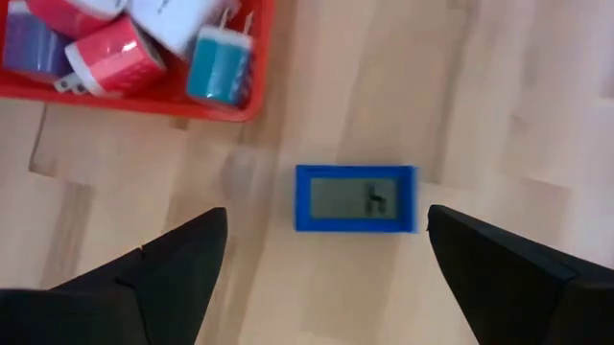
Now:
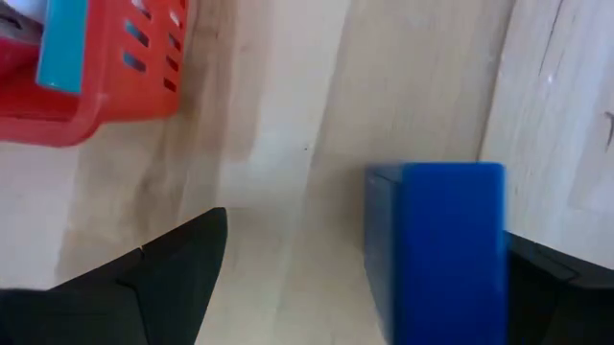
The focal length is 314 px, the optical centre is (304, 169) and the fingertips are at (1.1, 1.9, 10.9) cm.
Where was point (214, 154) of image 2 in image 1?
[275, 145]
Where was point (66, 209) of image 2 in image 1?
[173, 177]
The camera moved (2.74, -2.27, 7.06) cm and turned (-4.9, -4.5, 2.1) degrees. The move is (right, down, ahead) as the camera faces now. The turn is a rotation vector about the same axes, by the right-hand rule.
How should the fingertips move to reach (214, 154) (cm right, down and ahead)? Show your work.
In image 1: (275, 145)
Lens distortion: small
Without the rotation = (275, 145) rotated by (4.9, 4.5, -2.1) degrees = (298, 119)
Shift in x = 298 - 214 = 84 px
Pixels from centre = 298 - 304 = -6 px
Depth = (focal length × move right - pixels from centre × move ahead) / shift = (314 × 2.74 - (-6) × 7.06) / 84 = (860.36 - (-42.36)) / 84 = 902.72 / 84 = 10.7 cm
Right of the camera = (x - centre x) × depth / focal length = (214 - 304) × 10.7 / 314 = -3.1 cm
Down from the camera = (y - centre y) × depth / focal length = (154 - 169) × 10.7 / 314 = -0.5 cm
Offset = (right, down, depth) - fingertips = (-3.1, -0.5, 10.7) - (1.1, 1.9, 10.9) = (-4.2, -2.4, -0.2) cm
If I closed now, would that point be between the fingertips? no
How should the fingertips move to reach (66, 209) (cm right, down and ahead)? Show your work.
In image 1: (173, 177)
Lens distortion: small
Without the rotation = (173, 177) rotated by (4.9, 4.5, -2.1) degrees = (201, 154)
Shift in x = 201 - 66 = 135 px
Pixels from centre = 201 - 304 = -103 px
Depth = (focal length × move right - pixels from centre × move ahead) / shift = (314 × 2.74 - (-103) × 7.06) / 135 = (860.36 - (-727.18)) / 135 = 1587.54 / 135 = 11.8 cm
Right of the camera ≈ -9.1 cm
Down from the camera ≈ 1.5 cm
Offset = (right, down, depth) - fingertips = (-9.1, 1.5, 11.8) - (1.1, 1.9, 10.9) = (-10.2, -0.4, 0.9) cm
If I closed now, would that point be between the fingertips? no
